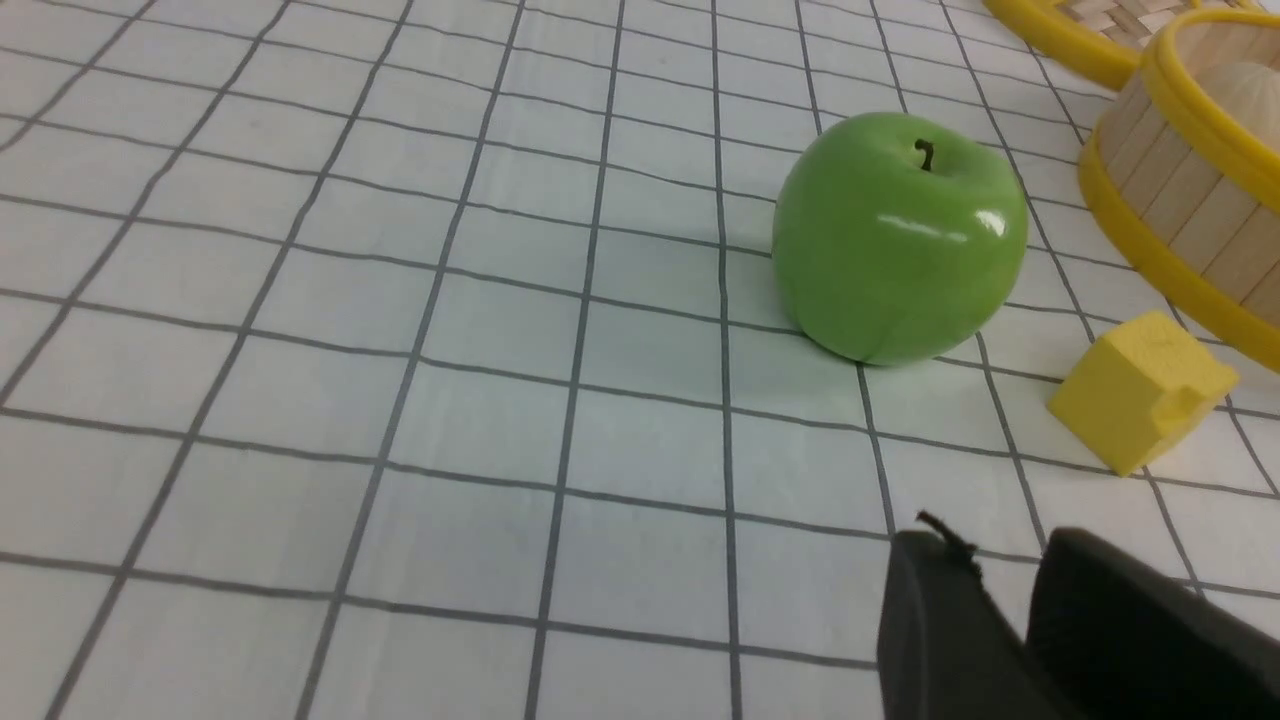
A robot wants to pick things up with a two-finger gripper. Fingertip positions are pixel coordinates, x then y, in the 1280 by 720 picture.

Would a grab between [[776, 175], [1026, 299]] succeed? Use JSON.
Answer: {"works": true}

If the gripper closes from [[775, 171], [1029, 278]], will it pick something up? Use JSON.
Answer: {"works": true}

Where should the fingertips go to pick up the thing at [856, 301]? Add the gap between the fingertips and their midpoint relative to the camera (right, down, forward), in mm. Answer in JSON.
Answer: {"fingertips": [[767, 185], [1025, 301]], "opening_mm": 90, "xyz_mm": [80, -42, 293]}

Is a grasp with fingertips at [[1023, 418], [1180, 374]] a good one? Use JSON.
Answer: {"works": true}

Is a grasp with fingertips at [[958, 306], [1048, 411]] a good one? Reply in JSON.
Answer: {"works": false, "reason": "slips"}

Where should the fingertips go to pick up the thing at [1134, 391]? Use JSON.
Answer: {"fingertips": [[1048, 359], [1207, 464]]}

